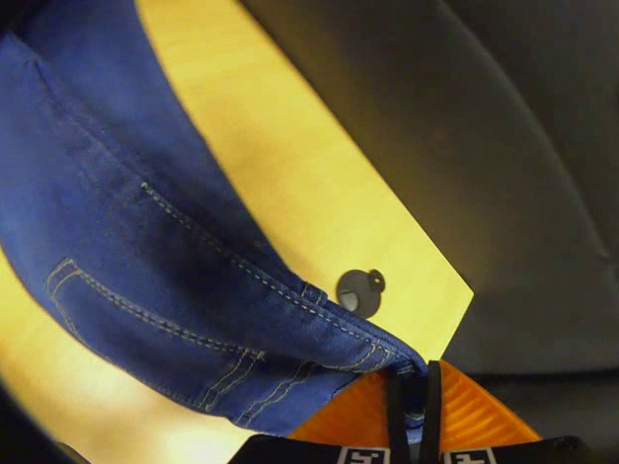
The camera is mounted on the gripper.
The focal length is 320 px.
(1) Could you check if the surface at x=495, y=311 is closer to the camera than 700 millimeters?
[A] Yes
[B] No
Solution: A
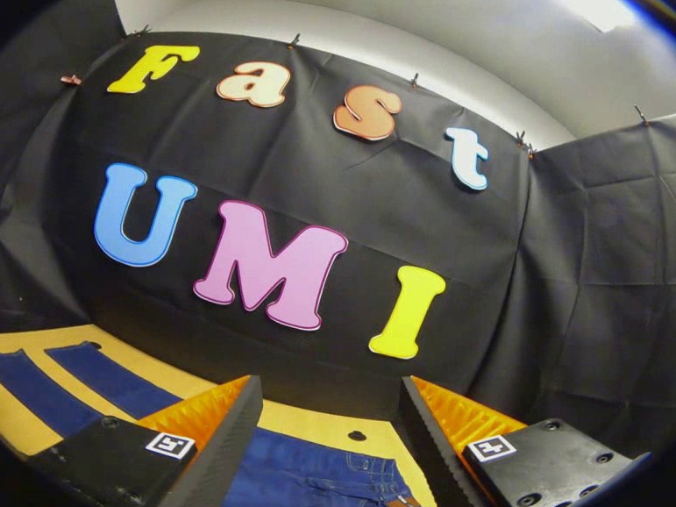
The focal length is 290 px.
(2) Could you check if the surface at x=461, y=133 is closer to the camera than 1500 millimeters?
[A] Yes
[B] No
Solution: A
